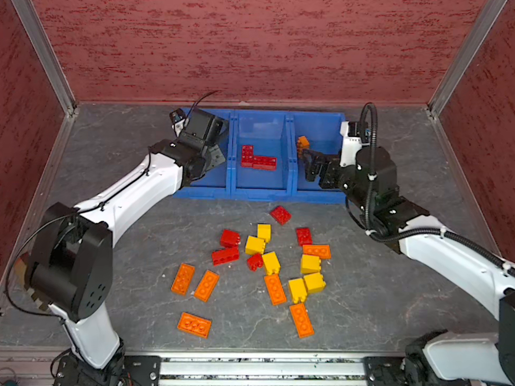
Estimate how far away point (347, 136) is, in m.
0.76
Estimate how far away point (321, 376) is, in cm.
77.0
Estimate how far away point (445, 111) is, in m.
1.24
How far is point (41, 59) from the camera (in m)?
1.11
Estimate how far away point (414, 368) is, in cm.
66.6
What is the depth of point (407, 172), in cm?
108.0
